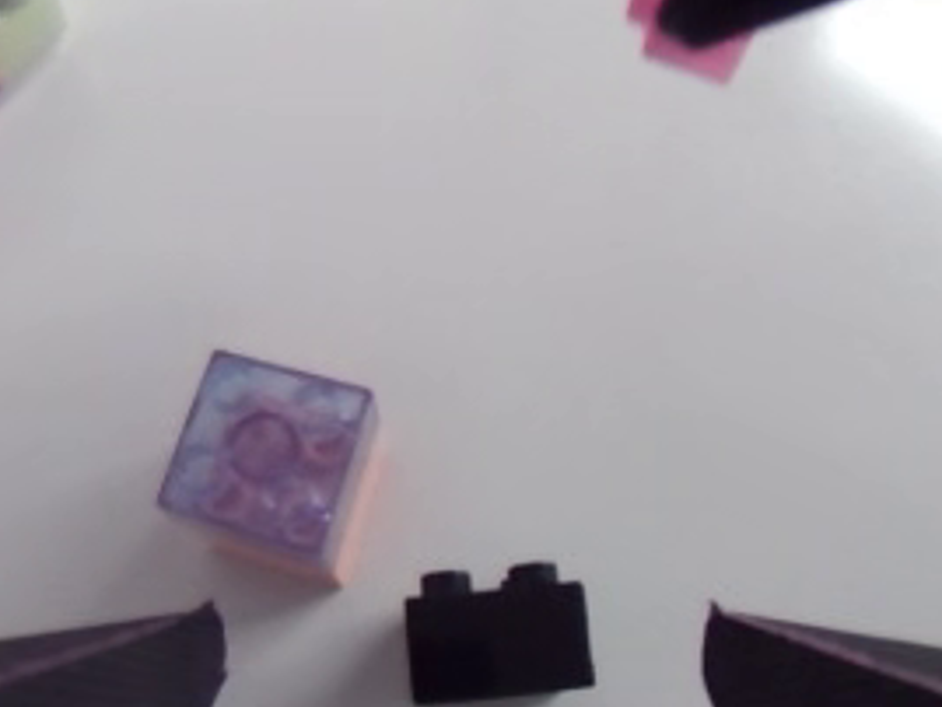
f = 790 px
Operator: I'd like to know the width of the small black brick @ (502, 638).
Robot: 1.9 cm
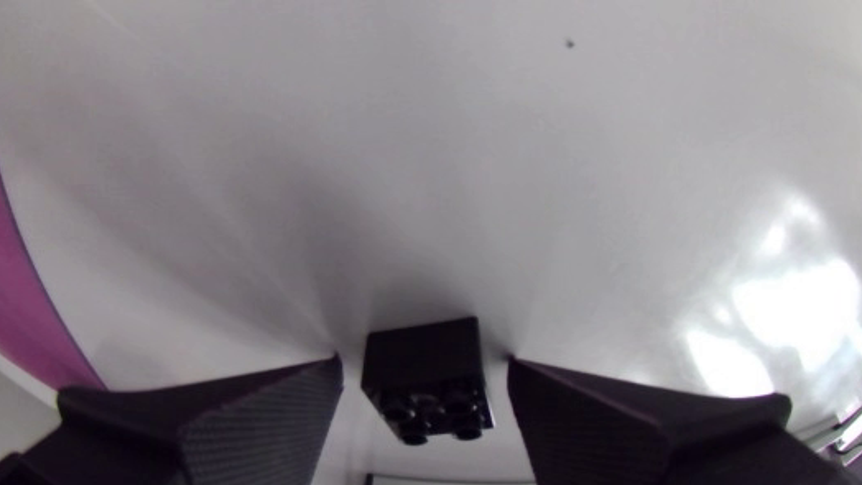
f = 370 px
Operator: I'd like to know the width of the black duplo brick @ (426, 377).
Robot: 2.9 cm
